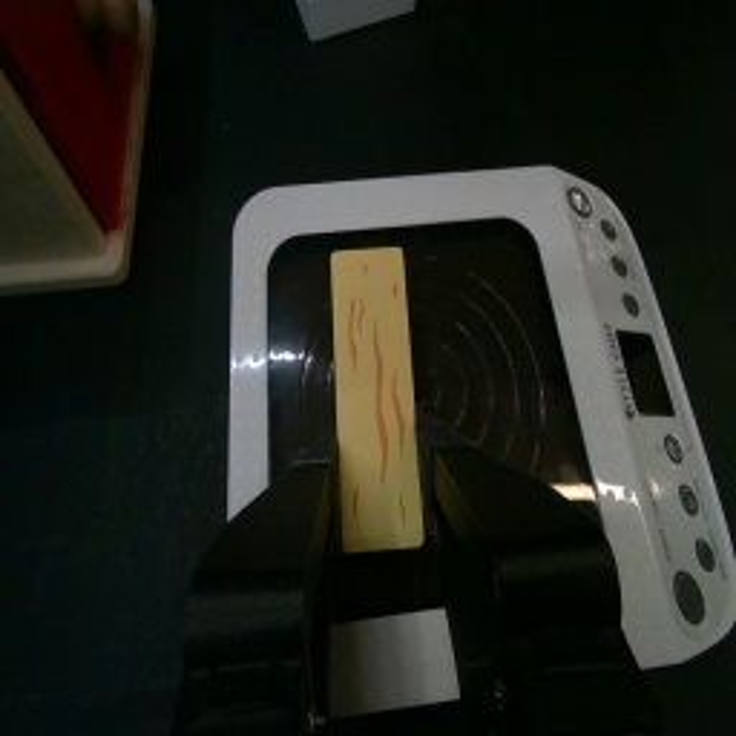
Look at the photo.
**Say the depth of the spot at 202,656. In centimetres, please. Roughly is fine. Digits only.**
7

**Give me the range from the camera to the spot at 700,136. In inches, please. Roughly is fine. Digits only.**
10

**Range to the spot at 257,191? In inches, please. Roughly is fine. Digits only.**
9

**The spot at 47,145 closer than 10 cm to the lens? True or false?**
False.

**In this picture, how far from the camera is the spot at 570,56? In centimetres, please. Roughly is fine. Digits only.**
27

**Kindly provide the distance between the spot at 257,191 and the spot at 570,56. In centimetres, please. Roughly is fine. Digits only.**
19

